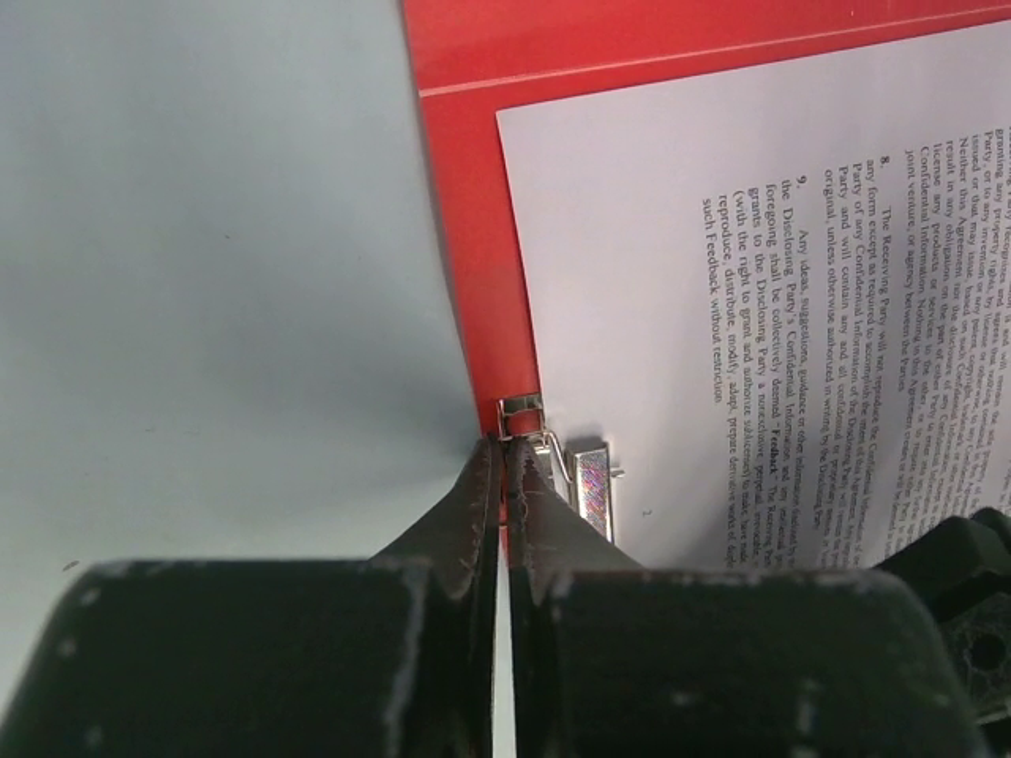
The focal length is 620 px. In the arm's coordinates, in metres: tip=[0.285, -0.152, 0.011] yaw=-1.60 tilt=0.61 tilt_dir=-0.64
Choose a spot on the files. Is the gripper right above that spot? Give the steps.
Files: pixel (711, 316)
Spot straight below the gripper: (499, 453)
Offset right in the image ≈ 0.055 m
Offset up in the image ≈ 0.030 m
Image right, in the arm's axes = (cos(yaw), sin(yaw)) = (cos(-1.60), sin(-1.60)) = (-0.029, -1.000)
Image up, in the arm's axes = (-sin(yaw), cos(yaw)) = (1.000, -0.029)
Move = offset right * image right + offset up * image up = 0.055 * (-0.029, -1.000) + 0.030 * (1.000, -0.029) = (0.028, -0.056) m
Goal = tip + move = (0.285, -0.152) + (0.028, -0.056) = (0.313, -0.208) m
Distance to move = sqrt(0.028^2 + (-0.056)^2) = 0.063 m
Lined up (within 0.02 m)? 0.063 >= 0.02, so no
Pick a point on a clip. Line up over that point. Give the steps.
Clip: pixel (588, 488)
Spot straight below the gripper: (499, 453)
Offset right in the image ≈ 0.023 m
Offset up in the image ≈ -0.014 m
Image right, in the arm's axes = (cos(yaw), sin(yaw)) = (cos(-1.60), sin(-1.60)) = (-0.029, -1.000)
Image up, in the arm's axes = (-sin(yaw), cos(yaw)) = (1.000, -0.029)
Move = offset right * image right + offset up * image up = 0.023 * (-0.029, -1.000) + (-0.014) * (1.000, -0.029) = (-0.015, -0.023) m
Goal = tip + move = (0.285, -0.152) + (-0.015, -0.023) = (0.270, -0.175) m
Distance to move = sqrt((-0.015)^2 + (-0.023)^2) = 0.027 m
Lined up already (within 0.02 m)? 0.027 >= 0.02, so no
